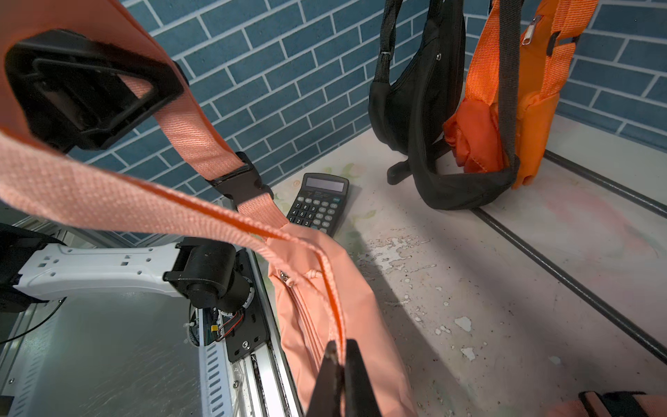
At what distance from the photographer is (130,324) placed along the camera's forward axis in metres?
0.468

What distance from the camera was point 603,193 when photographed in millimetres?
387

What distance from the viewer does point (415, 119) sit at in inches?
14.25

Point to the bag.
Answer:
(343, 306)

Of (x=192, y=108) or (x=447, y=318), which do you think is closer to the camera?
(x=192, y=108)

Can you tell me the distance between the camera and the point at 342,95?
622 mm

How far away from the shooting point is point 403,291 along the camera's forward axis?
37.7 centimetres

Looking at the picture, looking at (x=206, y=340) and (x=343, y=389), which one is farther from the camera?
(x=206, y=340)

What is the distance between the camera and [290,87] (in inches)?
21.67

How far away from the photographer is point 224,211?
0.277ft

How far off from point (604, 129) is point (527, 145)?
357 millimetres

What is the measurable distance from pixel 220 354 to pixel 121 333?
0.246m

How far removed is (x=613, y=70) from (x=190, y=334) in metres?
0.888

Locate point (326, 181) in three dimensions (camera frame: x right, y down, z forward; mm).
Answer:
(-23, -70, 516)

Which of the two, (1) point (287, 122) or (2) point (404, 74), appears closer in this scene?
(2) point (404, 74)

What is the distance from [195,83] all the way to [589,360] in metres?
0.733

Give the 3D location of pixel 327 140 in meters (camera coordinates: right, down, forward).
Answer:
(-0.028, -0.204, 0.680)

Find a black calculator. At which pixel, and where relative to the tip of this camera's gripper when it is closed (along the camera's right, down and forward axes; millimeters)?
(320,202), offset (-35, -78, 407)

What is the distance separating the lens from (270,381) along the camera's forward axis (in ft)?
1.142
